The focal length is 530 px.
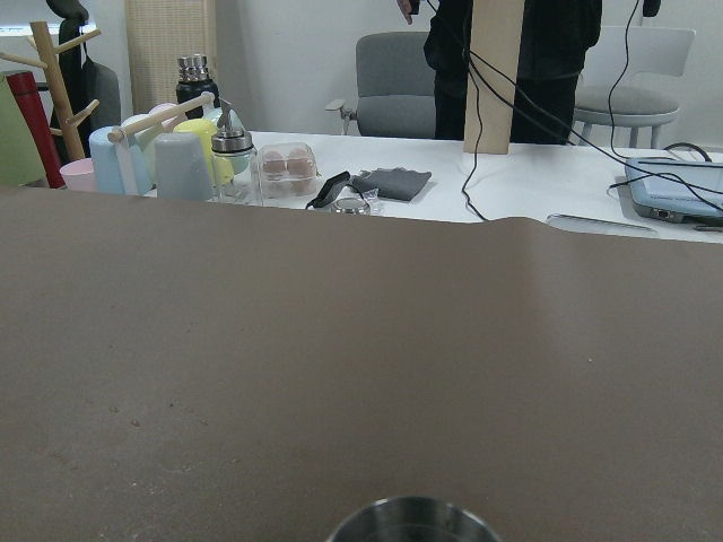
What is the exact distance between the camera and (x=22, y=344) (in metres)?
0.393

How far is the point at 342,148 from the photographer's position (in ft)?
3.821

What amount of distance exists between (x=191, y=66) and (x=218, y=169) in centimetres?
30.8

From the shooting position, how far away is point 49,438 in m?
0.312

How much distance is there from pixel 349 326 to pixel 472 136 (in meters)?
0.805

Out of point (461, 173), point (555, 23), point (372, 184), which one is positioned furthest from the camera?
point (555, 23)

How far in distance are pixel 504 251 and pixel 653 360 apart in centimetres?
17.6

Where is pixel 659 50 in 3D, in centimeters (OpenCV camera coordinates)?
(96.6, -72.9, 170.1)

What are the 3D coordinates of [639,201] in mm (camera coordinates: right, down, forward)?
(428, -112, 809)

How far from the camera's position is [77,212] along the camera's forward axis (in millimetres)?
616

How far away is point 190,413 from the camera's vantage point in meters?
0.327

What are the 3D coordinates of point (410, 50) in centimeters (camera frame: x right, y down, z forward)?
(19.4, -89.8, 210.6)

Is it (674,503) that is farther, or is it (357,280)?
(357,280)

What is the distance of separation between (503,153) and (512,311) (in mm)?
764

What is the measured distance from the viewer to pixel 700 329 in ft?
1.277

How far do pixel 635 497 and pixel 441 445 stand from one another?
101 mm

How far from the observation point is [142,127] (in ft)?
2.311

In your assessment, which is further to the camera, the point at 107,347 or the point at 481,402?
the point at 107,347

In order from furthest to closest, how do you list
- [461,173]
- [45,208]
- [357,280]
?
1. [461,173]
2. [45,208]
3. [357,280]

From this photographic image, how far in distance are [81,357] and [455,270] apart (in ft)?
1.013

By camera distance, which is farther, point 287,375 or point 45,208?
point 45,208

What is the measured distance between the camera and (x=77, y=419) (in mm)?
325

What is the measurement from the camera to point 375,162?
1.080 metres
